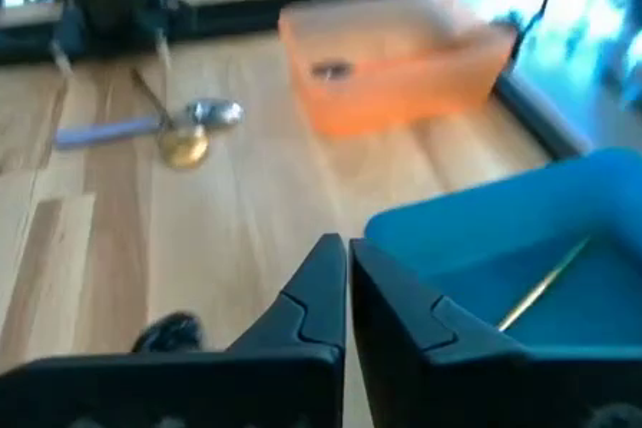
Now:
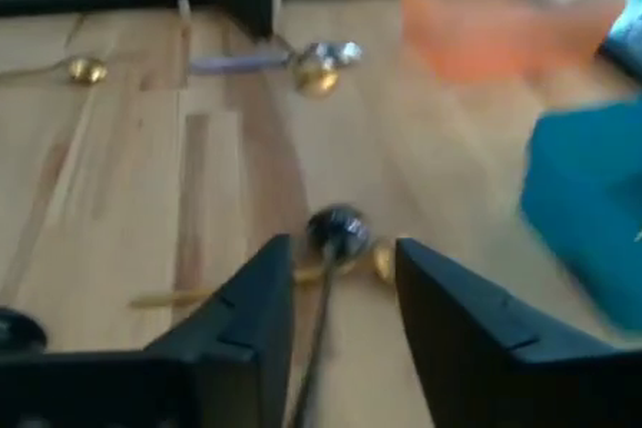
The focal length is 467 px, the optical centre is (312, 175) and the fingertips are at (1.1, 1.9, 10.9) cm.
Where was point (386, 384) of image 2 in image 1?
out of view
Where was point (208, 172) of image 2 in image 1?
[46, 276]
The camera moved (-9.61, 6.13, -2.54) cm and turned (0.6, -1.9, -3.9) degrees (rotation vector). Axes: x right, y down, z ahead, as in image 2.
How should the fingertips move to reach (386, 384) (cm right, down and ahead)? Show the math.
Same point in image 1: out of view, so can't triangulate
Estimated depth ≈ 22.9 cm
Right of the camera = (x - centre x) * depth / focal length = (386 - 312) * 22.9 / 467 = 3.6 cm
Down from the camera = (y - centre y) * depth / focal length = (384 - 175) * 22.9 / 467 = 10.2 cm
From the fingertips = (right, down, depth) - fingertips = (3.6, 10.2, 22.9) - (1.1, 1.9, 10.9) = (2.5, 8.3, 12.0) cm
Would closing now pinch that exact spot? no
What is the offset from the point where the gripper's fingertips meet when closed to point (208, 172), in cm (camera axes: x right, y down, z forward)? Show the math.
Same point in image 1: (46, 276)
Lens distortion: small
With the camera's turn undone = (46, 276) rotated by (-0.6, 1.9, 3.9) degrees = (59, 262)
Parallax in x = 59 - 208 = -149 px
Pixels from centre = 59 - 312 = -253 px
Depth = (focal length * move right - pixels from centre * move ahead) / parallax = (467 * (-9.61) - (-253) * (-2.54)) / (-149) = (-4487.87 - 642.62) / (-149) = -5130.49 / (-149) = 34.4 cm
Right of the camera = (x - centre x) * depth / focal length = (208 - 312) * 34.4 / 467 = -7.7 cm
Down from the camera = (y - centre y) * depth / focal length = (172 - 175) * 34.4 / 467 = -0.2 cm
From the fingertips = (right, down, depth) - fingertips = (-7.7, -0.2, 34.4) - (1.1, 1.9, 10.9) = (-8.8, -2.1, 23.5) cm
Would closing now pinch that exact spot? no
